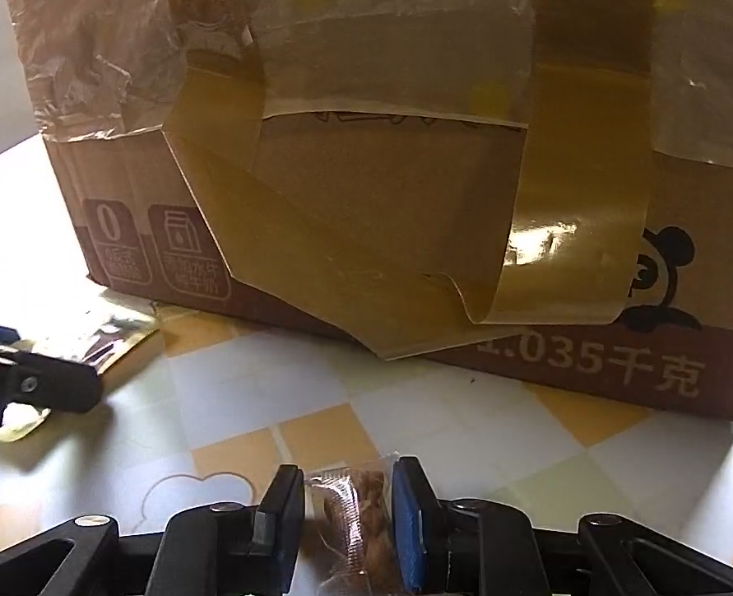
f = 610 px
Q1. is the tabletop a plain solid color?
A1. No, it has a patterned surface with colored checks.

Q2. Which one is more in the foreground, the taped cardboard box at [419, 90] or the surface at [543, 590]?
A2. the surface at [543, 590]

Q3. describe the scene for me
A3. A large brown cardboard box with loose strips of packing tape sits on a table with a checked pattern in white, orange and pale green. In front, black gripper jaws are on either side of a small clear packet with brown contents. At the left there's a shiny gold-colored wrapper and part of another black mechanical piece.

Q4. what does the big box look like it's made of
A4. Brown cardboard

Q5. What distance separates the surface at [313, 72] from the camera, in meters? A rough figure will do.
A5. approximately 0.17 metres

